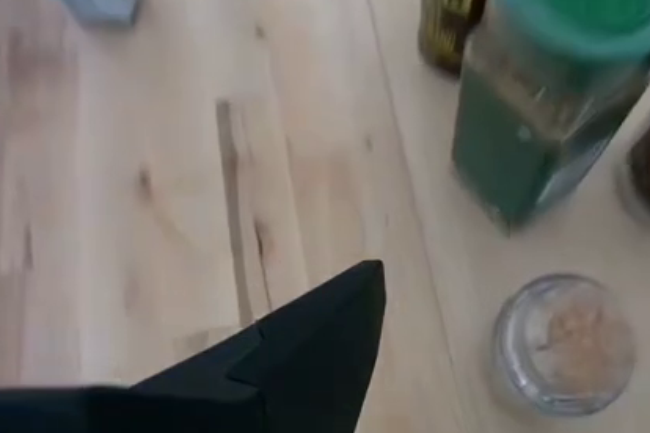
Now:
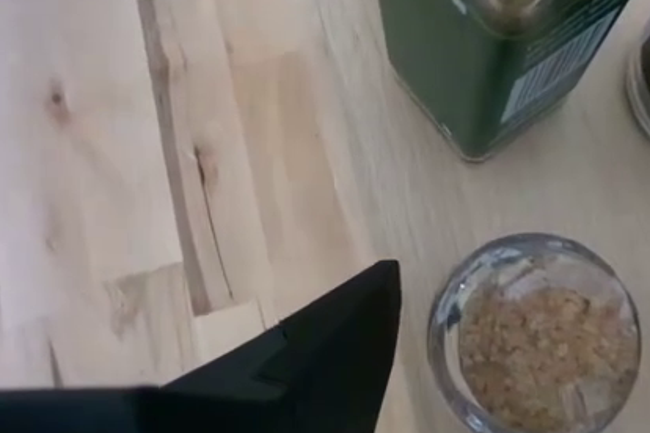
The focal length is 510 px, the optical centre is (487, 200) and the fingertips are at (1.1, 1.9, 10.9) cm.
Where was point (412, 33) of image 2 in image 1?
[480, 147]
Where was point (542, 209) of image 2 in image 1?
[560, 265]
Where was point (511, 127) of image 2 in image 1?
[539, 208]
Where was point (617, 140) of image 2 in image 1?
[613, 216]
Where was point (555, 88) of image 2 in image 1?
[569, 182]
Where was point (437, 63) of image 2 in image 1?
[496, 166]
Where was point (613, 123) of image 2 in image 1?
[609, 205]
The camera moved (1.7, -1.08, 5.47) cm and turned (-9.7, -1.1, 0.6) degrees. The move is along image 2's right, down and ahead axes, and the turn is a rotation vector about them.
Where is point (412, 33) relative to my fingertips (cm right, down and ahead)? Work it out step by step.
In image 1: (480, 147)
Lens distortion: small
Corrected for the turn = (480, 147) rotated by (9.7, 1.1, -0.6) degrees = (489, 57)
Parallax in x = 489 − 412 = 77 px
Pixels from centre = 489 − 487 = 2 px
Depth = (focal length × move right − pixels from centre × move ahead) / parallax = (510 × 1.7 − 2 × 5.47) / 77 = (867 − 10.94) / 77 = 856.06 / 77 = 11.1 cm
Right of the camera = (x − centre x) × depth / focal length = (412 − 487) × 11.1 / 510 = -1.6 cm
Down from the camera = (y − centre y) × depth / focal length = (33 − 200) × 11.1 / 510 = -3.6 cm
From the fingertips = (right, down, depth) − fingertips = (-1.6, -3.6, 11.1) − (1.1, 1.9, 10.9) = (-2.7, -5.5, 0.2) cm
Is that point where the fingertips would close? no
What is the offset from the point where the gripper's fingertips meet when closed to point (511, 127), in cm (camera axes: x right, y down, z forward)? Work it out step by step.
In image 1: (539, 208)
Lens distortion: small
Corrected for the turn = (539, 208) rotated by (9.7, 1.1, -0.6) degrees = (549, 120)
Parallax in x = 549 − 511 = 38 px
Pixels from centre = 549 − 487 = 62 px
Depth = (focal length × move right − pixels from centre × move ahead) / parallax = (510 × 1.7 − 62 × 5.47) / 38 = (867 − 339.14) / 38 = 527.86 / 38 = 13.9 cm
Right of the camera = (x − centre x) × depth / focal length = (511 − 487) × 13.9 / 510 = 0.7 cm
Down from the camera = (y − centre y) × depth / focal length = (127 − 200) × 13.9 / 510 = -2.0 cm
From the fingertips = (right, down, depth) − fingertips = (0.7, -2.0, 13.9) − (1.1, 1.9, 10.9) = (-0.4, -3.9, 3.0) cm
Is that point where the fingertips would close? no
